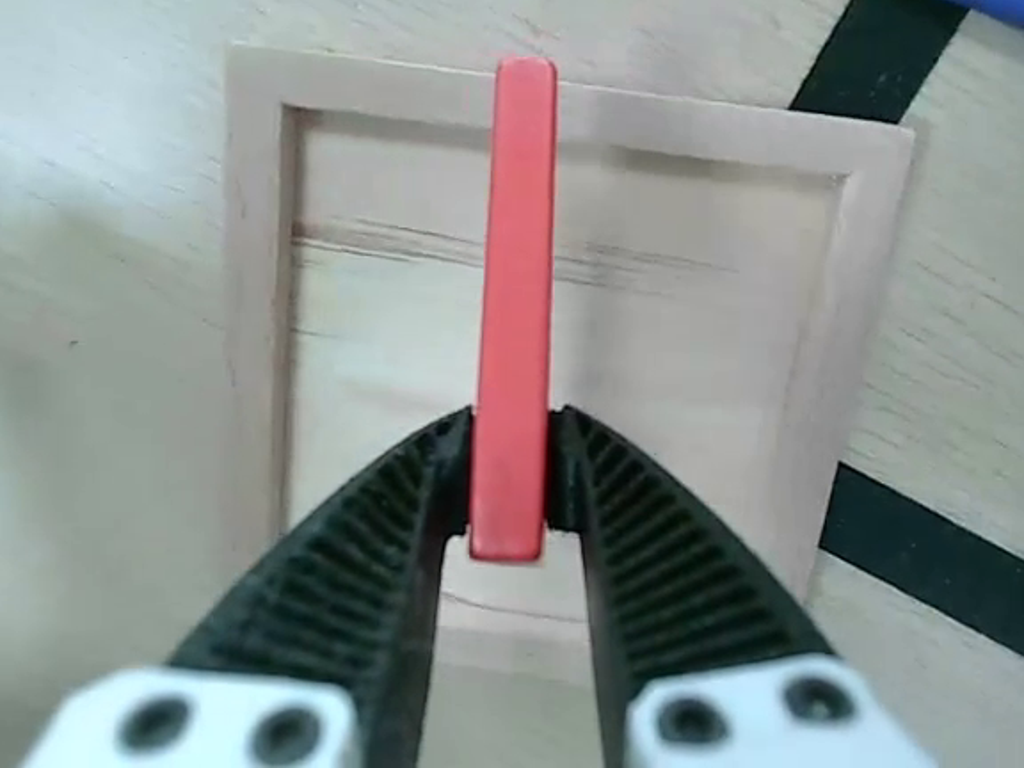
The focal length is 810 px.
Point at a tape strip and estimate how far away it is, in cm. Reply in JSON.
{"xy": [891, 11], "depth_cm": 14.2}
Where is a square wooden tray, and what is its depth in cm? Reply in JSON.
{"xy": [262, 290], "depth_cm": 16.5}
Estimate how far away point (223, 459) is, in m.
0.175
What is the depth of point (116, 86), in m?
0.158
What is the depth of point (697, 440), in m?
0.165
